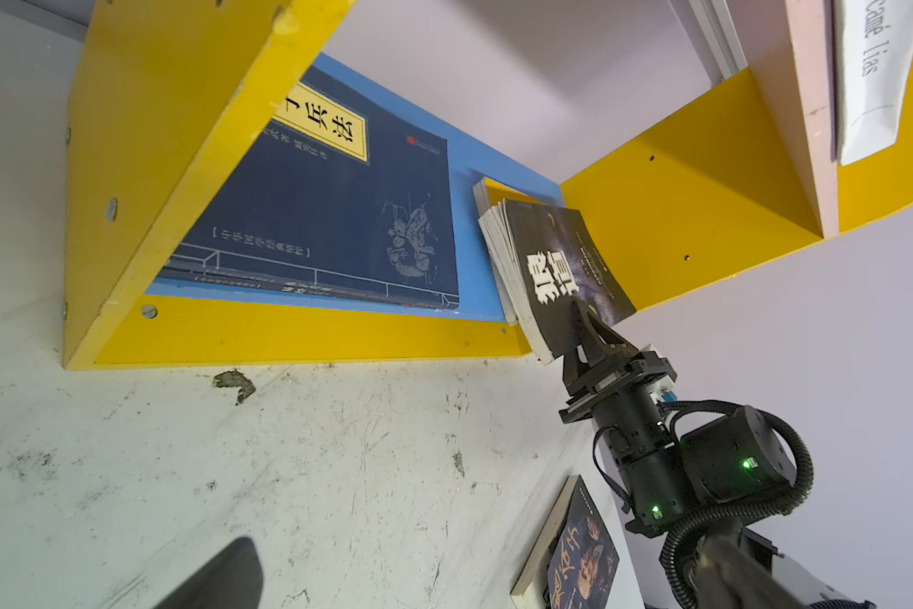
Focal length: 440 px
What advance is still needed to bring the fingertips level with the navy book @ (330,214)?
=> ~19.5 centimeters
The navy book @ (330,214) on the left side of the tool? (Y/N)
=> Y
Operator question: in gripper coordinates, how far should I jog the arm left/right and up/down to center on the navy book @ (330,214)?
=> 8.8 centimeters to the left, 2.2 centimeters up
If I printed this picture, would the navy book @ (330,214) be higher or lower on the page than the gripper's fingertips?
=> higher
